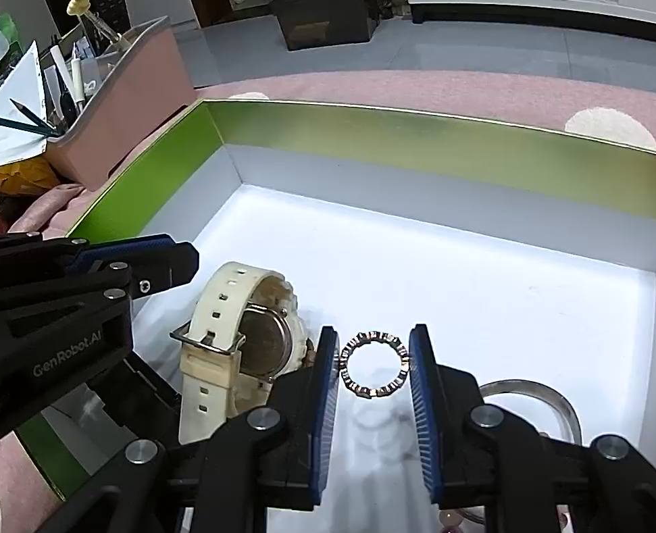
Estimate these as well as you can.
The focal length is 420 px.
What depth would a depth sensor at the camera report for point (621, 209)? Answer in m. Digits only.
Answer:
0.149
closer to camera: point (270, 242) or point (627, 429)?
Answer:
point (627, 429)
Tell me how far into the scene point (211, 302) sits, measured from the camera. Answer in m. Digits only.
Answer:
0.147
